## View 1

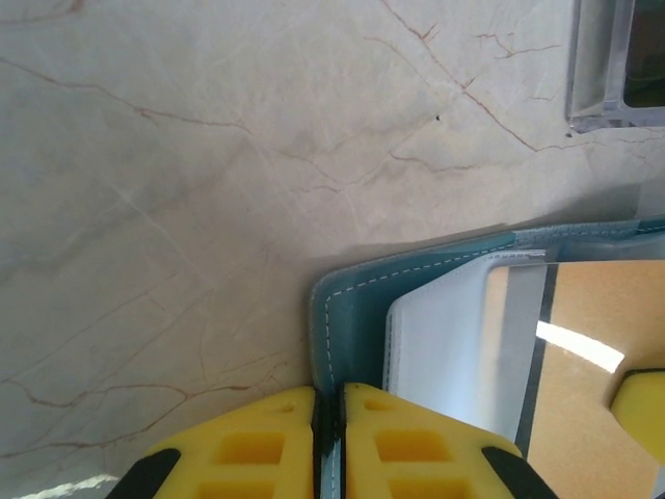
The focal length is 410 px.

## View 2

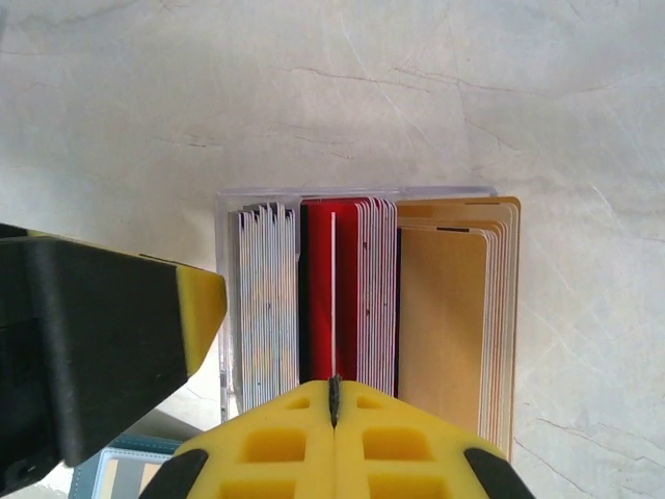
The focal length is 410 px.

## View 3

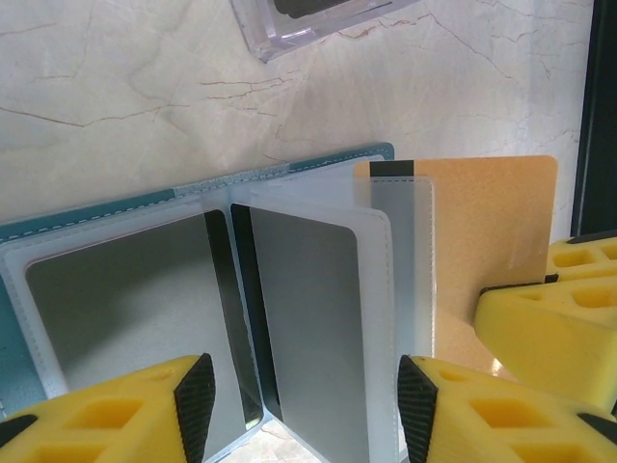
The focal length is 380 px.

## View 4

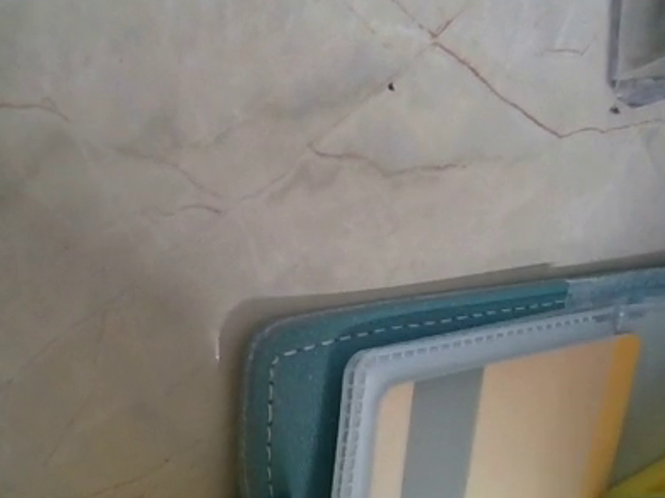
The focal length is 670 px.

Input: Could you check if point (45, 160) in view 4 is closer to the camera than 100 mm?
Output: Yes.
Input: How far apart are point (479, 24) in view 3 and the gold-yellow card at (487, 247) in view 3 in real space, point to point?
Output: 156 mm.
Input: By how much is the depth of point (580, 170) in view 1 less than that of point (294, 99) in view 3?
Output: 25 mm.
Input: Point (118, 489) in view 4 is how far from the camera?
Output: 77 mm.
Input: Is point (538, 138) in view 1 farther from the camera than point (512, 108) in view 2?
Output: No.
